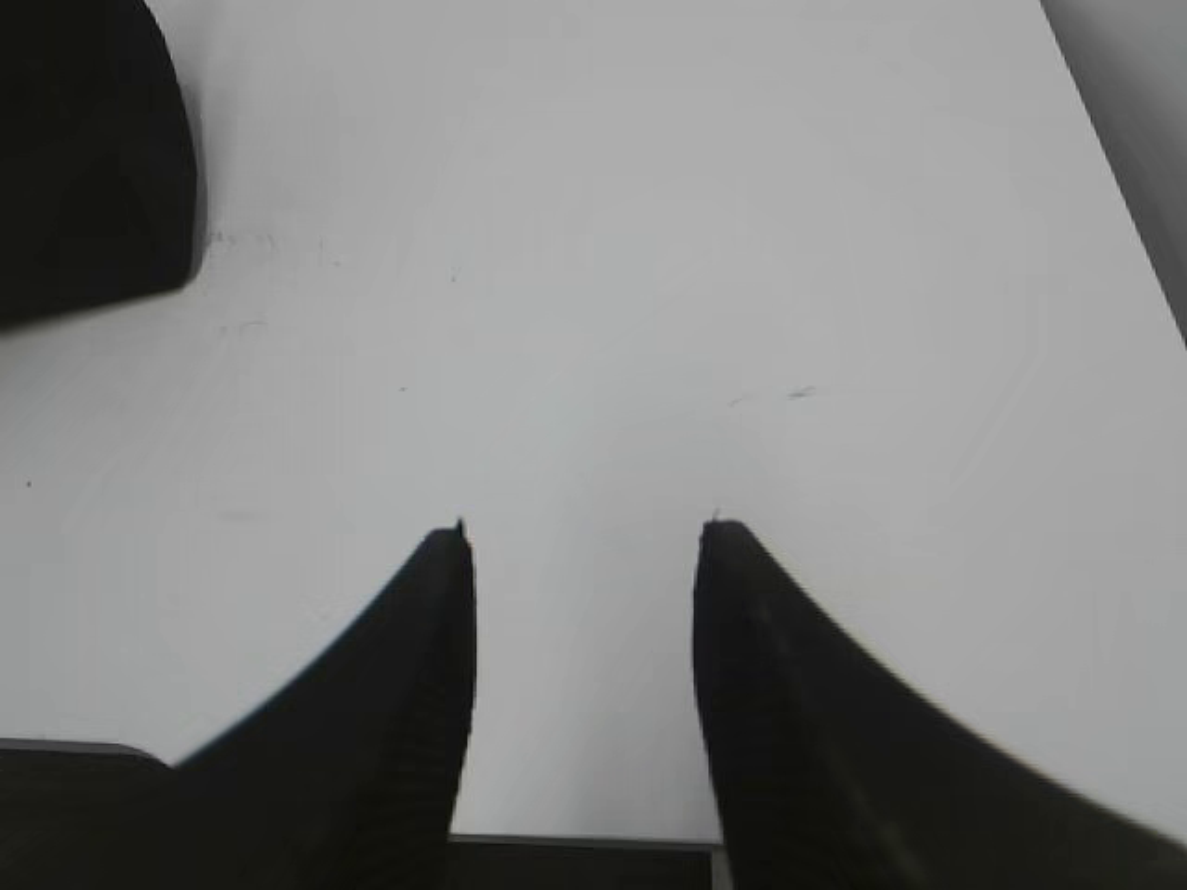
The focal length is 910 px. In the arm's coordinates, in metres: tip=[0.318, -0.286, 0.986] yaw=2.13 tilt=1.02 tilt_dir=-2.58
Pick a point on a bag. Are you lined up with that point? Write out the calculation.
Bag: pixel (84, 151)
Where the gripper would land, going straight down: (587, 842)
Gap right in the image: about -0.178 m
Gap up in the image: about 0.221 m
Image right, in the arm's axes = (cos(yaw), sin(yaw)) = (cos(2.13), sin(2.13)) = (-0.531, 0.848)
Image up, in the arm's axes = (-sin(yaw), cos(yaw)) = (-0.848, -0.531)
Move = gap right * image right + gap up * image up = -0.178 * (-0.531, 0.848) + 0.221 * (-0.848, -0.531) = (-0.093, -0.268) m
New position = tip + move = (0.318, -0.286) + (-0.093, -0.268) = (0.225, -0.554) m
Length of the move = sqrt((-0.093)^2 + (-0.268)^2) = 0.284 m
Lined up (within 0.02 m)? 0.284 >= 0.02, so no
